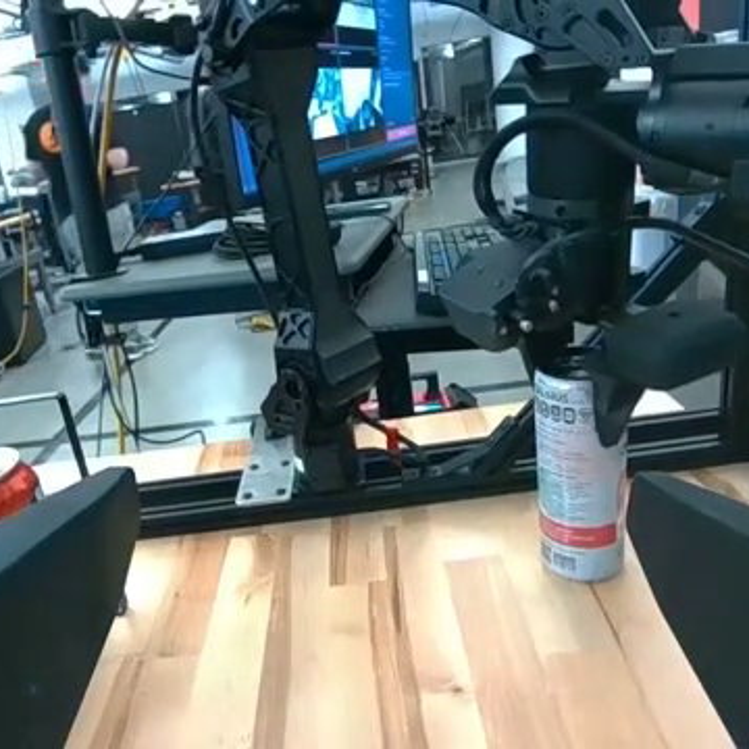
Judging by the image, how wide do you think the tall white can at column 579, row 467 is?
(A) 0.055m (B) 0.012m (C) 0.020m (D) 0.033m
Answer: A
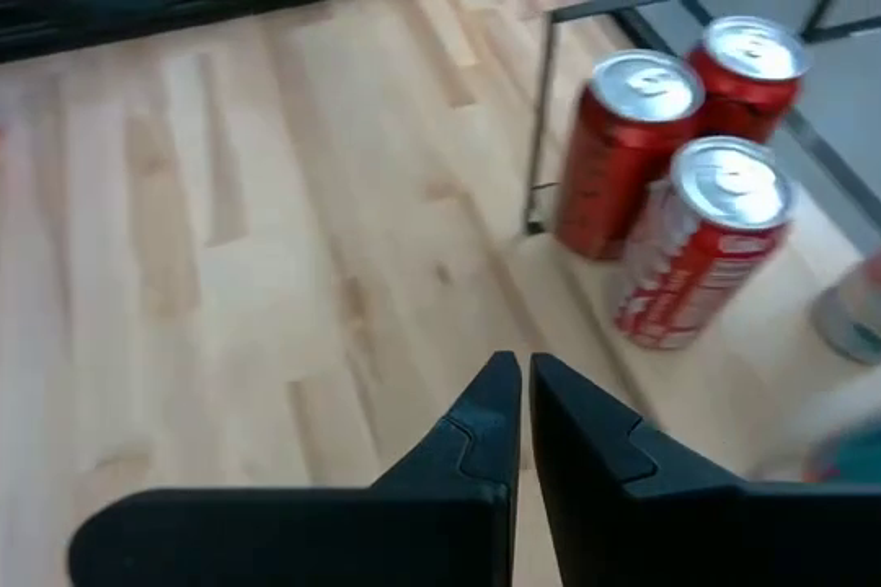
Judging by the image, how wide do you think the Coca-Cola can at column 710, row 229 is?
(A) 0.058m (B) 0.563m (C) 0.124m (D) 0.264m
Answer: A
